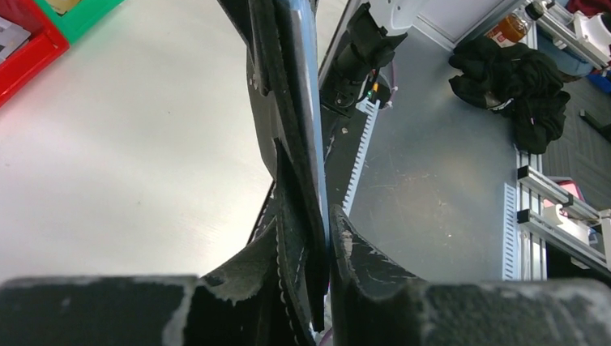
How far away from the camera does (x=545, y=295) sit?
3.3 cm

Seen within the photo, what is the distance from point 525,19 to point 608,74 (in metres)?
3.570

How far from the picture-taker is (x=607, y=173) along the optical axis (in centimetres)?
261.0

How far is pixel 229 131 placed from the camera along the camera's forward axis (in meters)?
0.513

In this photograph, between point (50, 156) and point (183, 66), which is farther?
point (183, 66)

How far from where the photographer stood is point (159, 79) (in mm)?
495

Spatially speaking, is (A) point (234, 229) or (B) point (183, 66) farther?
(B) point (183, 66)

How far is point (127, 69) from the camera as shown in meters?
0.482

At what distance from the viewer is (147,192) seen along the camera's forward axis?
43.7 cm

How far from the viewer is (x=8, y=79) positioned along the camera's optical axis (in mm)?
388

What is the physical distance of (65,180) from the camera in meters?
0.405

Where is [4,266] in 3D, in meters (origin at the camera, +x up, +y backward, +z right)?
(-0.094, -0.358, -0.300)

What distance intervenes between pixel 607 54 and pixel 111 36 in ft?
4.875

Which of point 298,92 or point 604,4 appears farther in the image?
point 604,4

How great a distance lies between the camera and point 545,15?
115.1 cm

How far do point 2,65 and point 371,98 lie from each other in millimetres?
531

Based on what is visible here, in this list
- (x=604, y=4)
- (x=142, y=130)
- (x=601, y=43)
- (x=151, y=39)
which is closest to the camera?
(x=142, y=130)

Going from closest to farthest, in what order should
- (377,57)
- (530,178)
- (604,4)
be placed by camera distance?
1. (377,57)
2. (530,178)
3. (604,4)

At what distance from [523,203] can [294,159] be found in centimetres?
79.5

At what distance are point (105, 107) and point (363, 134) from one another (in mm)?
395

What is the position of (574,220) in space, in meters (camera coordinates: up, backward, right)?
(-0.111, -0.790, 0.625)

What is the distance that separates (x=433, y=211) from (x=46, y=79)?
23.91 inches

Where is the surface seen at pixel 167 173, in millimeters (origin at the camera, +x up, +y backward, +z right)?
(-1, -455, -177)
